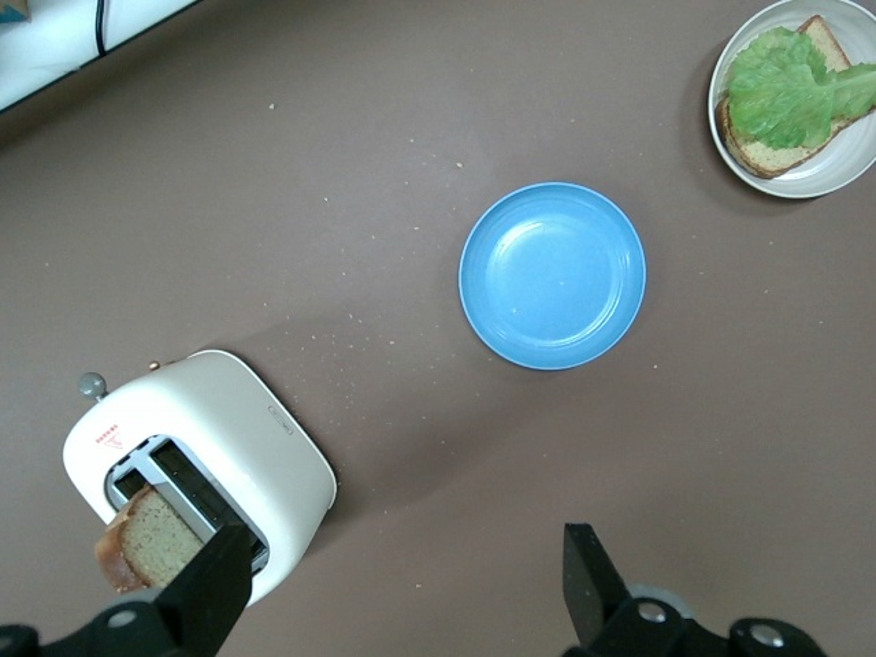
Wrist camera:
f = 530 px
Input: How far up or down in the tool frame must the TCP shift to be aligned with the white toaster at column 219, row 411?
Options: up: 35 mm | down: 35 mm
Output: down: 35 mm
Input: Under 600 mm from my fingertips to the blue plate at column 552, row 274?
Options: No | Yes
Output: Yes
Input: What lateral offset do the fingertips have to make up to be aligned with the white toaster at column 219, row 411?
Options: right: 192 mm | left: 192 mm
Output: left: 192 mm
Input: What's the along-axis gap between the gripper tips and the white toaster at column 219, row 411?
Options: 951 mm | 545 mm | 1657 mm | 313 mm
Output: 313 mm
